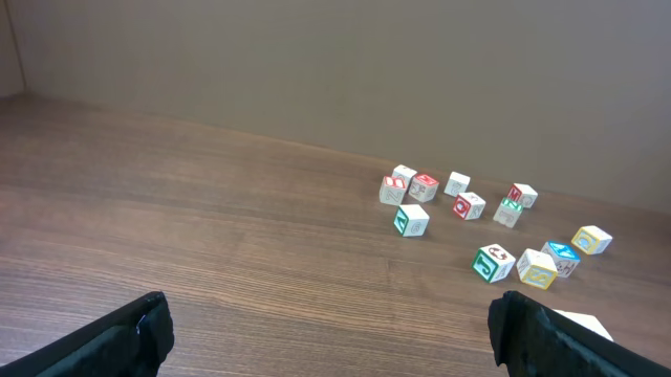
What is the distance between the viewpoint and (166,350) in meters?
0.094

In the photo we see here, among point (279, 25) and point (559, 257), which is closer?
point (559, 257)

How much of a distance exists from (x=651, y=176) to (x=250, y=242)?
747 mm

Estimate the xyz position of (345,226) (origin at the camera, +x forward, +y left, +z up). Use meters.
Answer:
(0.416, -0.010, -0.046)

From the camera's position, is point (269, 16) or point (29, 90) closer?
point (269, 16)

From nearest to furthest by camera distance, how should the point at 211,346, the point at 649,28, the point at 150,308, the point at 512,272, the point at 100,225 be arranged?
the point at 150,308, the point at 211,346, the point at 100,225, the point at 512,272, the point at 649,28

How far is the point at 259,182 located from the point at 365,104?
0.242 metres

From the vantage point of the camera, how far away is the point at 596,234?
47.3cm

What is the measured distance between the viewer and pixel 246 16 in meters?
0.527

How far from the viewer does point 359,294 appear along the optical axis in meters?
0.325

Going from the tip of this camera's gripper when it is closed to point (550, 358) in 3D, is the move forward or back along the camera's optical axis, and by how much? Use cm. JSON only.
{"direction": "back", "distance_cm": 2.0}

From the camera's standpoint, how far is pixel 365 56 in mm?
550

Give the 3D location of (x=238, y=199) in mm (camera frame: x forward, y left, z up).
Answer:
(421, 122, -13)

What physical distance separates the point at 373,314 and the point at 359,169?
0.959 ft

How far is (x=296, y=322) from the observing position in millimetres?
286

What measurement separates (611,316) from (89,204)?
577 millimetres

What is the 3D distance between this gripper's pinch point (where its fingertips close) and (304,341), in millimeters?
198

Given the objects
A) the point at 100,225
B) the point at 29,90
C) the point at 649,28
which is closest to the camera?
the point at 100,225

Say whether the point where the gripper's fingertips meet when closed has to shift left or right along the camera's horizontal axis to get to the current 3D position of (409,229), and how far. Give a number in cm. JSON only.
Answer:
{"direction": "right", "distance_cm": 9.0}

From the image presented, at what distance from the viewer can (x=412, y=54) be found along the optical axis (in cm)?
54.7

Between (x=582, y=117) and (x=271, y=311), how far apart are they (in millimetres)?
612

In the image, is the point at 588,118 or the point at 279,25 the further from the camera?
the point at 588,118

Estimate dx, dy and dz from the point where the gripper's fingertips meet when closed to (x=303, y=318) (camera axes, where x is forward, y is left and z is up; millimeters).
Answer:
(194, 28, -77)

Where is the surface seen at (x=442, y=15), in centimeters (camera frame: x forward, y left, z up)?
(51.6, -16.1, 26.6)

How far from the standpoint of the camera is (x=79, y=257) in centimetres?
29.8

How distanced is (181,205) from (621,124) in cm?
71.8

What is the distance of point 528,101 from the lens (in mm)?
576
